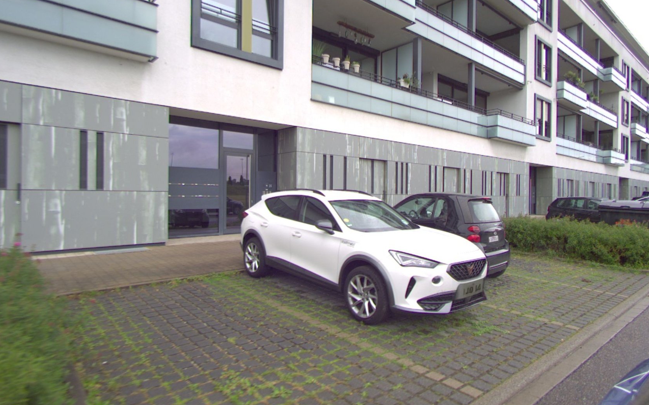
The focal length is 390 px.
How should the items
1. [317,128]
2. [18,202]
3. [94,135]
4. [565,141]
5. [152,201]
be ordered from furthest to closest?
[565,141]
[317,128]
[152,201]
[94,135]
[18,202]

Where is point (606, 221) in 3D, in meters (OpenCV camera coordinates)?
(7.79, 0.50, 10.90)

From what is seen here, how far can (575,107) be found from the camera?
29.6m

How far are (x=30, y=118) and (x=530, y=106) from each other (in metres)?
24.5

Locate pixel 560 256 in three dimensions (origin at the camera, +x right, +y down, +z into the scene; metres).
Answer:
(5.72, 1.27, 9.56)

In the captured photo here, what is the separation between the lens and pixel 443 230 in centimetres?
561

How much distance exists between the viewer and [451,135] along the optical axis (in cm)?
1767

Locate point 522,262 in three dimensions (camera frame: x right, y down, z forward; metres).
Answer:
(4.49, 1.31, 8.94)

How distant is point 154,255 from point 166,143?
3.66 metres

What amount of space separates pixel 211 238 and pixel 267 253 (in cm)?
481

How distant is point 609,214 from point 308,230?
9.70m

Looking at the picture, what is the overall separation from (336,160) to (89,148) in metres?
7.24

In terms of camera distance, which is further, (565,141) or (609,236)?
(565,141)

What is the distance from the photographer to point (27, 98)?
7.41 m

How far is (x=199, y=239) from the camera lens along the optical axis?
33.9 feet

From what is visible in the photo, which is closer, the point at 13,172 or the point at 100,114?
the point at 13,172

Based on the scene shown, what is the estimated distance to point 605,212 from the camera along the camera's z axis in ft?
36.0

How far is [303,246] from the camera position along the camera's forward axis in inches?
221

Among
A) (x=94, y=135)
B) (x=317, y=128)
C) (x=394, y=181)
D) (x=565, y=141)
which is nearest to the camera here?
(x=94, y=135)

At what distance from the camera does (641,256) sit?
8.69 m

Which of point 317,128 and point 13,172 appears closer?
point 13,172

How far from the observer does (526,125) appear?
21.9 m

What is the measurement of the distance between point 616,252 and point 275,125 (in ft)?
30.6
